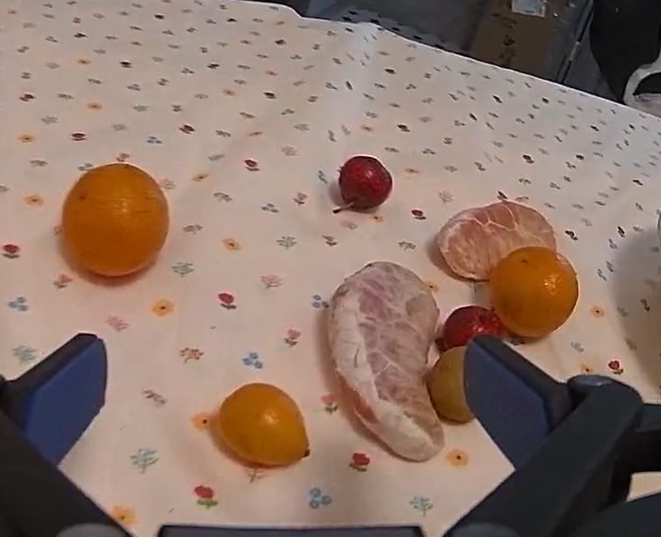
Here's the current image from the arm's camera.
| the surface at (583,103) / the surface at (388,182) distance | 30 centimeters. |
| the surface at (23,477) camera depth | 7 centimeters. |
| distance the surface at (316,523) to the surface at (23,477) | 14 centimeters. |
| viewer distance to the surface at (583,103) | 53 centimeters. |
